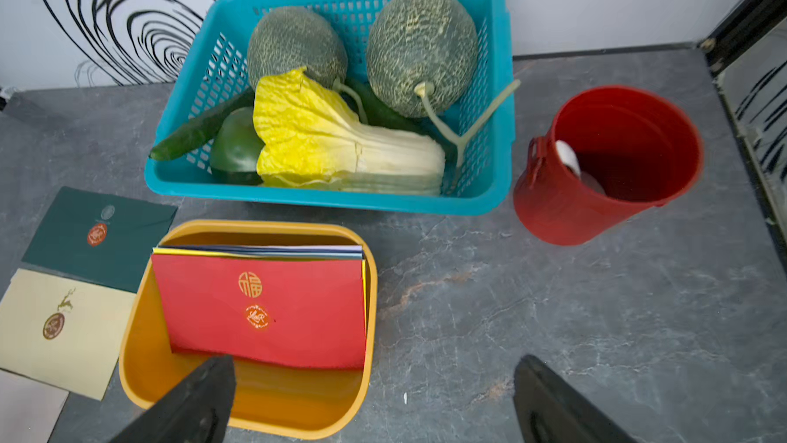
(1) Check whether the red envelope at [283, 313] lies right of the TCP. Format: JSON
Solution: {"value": false}
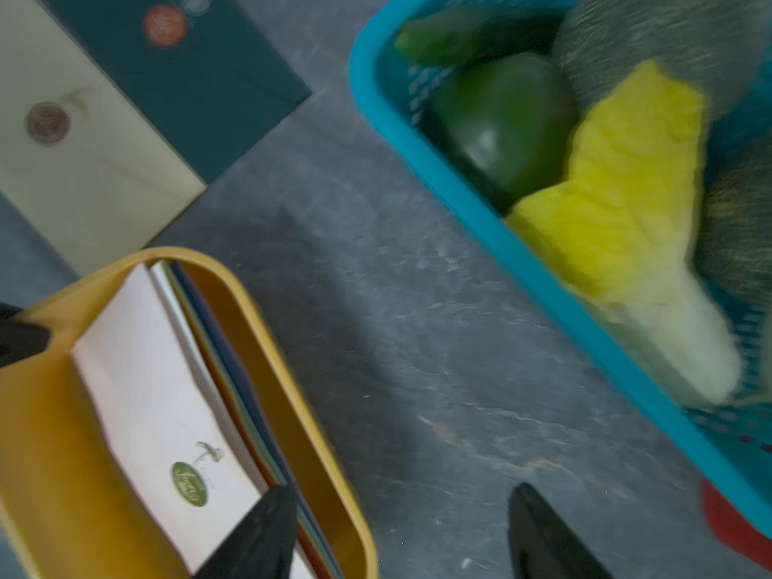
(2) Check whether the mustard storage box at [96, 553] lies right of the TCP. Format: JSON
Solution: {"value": false}
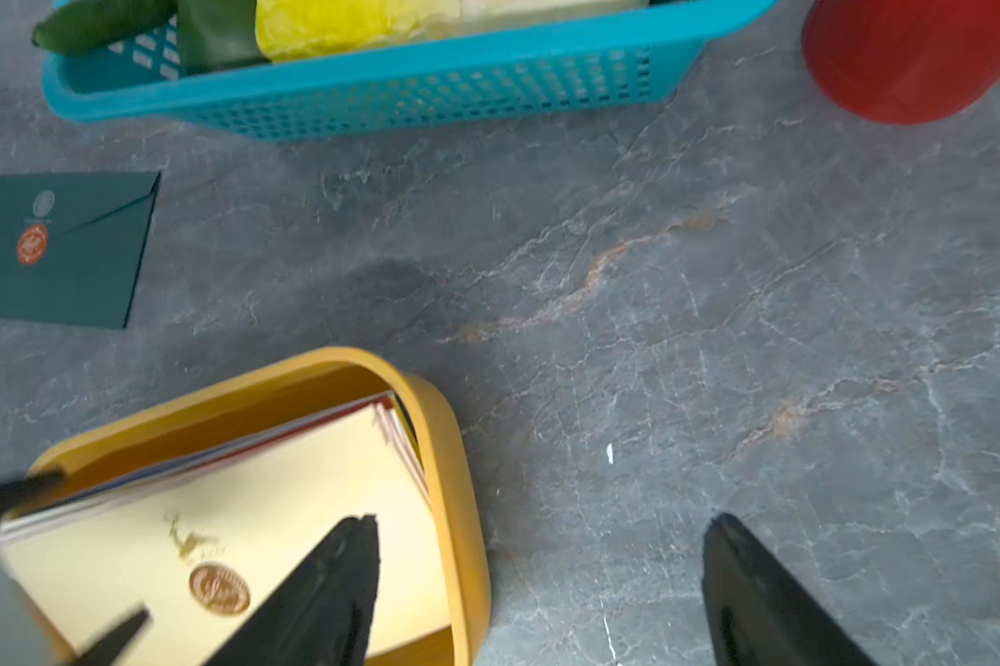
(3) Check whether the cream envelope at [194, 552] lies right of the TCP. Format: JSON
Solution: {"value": false}
